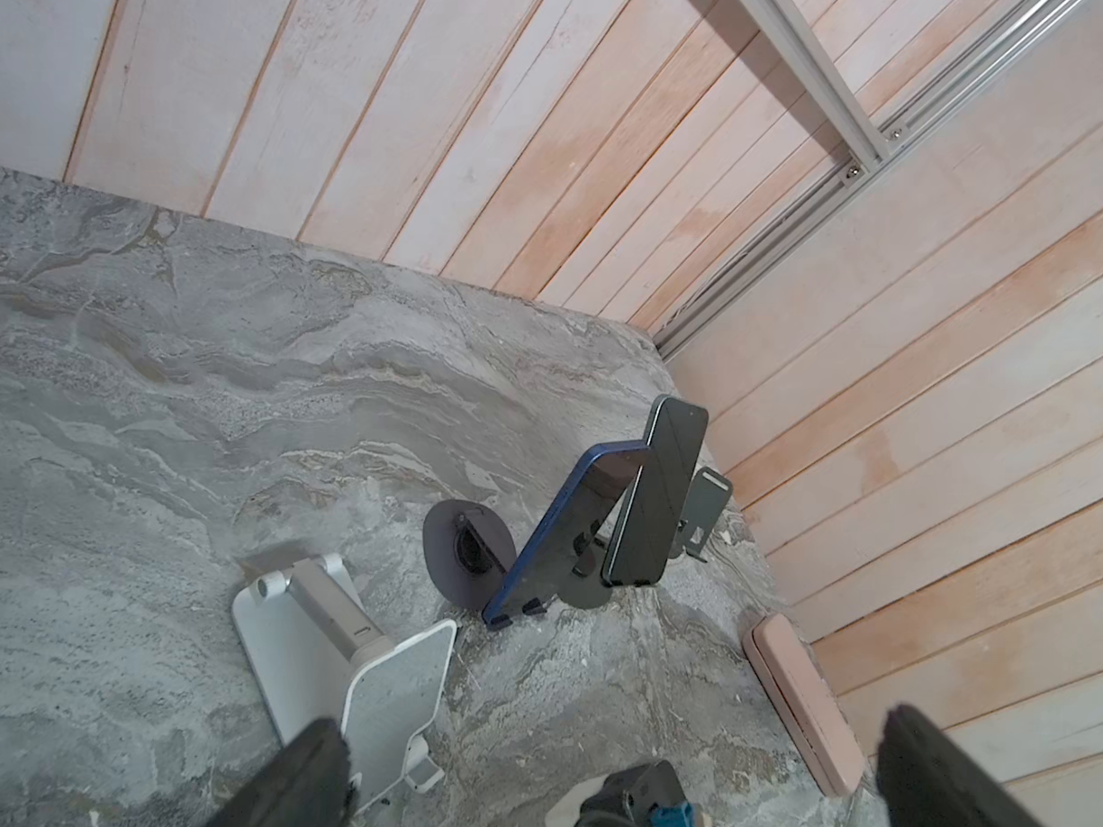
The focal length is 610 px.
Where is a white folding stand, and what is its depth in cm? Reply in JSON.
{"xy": [327, 667], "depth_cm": 33.7}
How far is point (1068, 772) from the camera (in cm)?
65.4
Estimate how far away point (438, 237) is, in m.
0.582
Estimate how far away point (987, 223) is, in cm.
71.6
